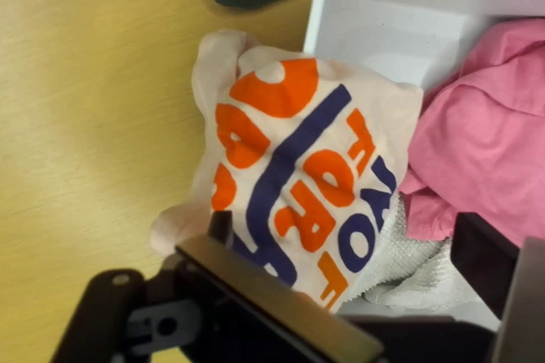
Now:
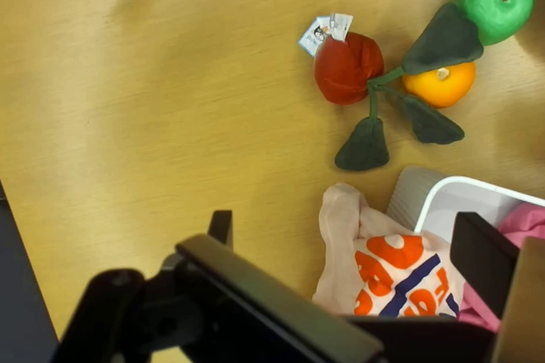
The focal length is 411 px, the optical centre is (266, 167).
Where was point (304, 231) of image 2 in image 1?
[191, 112]
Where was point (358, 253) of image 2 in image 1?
[218, 106]
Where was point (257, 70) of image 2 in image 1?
out of view
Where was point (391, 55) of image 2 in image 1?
out of view
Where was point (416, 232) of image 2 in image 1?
[306, 54]
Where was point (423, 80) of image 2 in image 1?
out of view
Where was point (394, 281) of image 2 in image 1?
[271, 140]
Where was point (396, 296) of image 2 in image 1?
[273, 164]
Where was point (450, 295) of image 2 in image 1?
[377, 159]
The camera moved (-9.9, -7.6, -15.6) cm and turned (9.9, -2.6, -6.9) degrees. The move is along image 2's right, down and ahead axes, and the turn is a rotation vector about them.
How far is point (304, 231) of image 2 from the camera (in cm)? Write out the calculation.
Match in image 1: (191, 112)
Lens distortion: small
With the camera's turn undone = (191, 112) rotated by (-9.9, 2.6, 6.9) degrees = (214, 176)
Parallax in x = 214 − 304 = -90 px
Pixels from centre = 214 − 266 = -52 px
Depth = (focal length × move right − pixels from centre × move ahead) / parallax = (411 × (-9.9) − (-52) × (-15.6)) / (-90) = (-4068.9 − 811.2) / (-90) = -4880.1 / (-90) = 54.2 cm
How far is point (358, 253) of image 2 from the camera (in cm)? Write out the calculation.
Match in image 1: (218, 106)
Lens distortion: small
With the camera's turn undone = (218, 106) rotated by (-9.9, 2.6, 6.9) degrees = (241, 173)
Parallax in x = 241 − 358 = -117 px
Pixels from centre = 241 − 266 = -25 px
Depth = (focal length × move right − pixels from centre × move ahead) / parallax = (411 × (-9.9) − (-25) × (-15.6)) / (-117) = (-4068.9 − 390) / (-117) = -4458.9 / (-117) = 38.1 cm
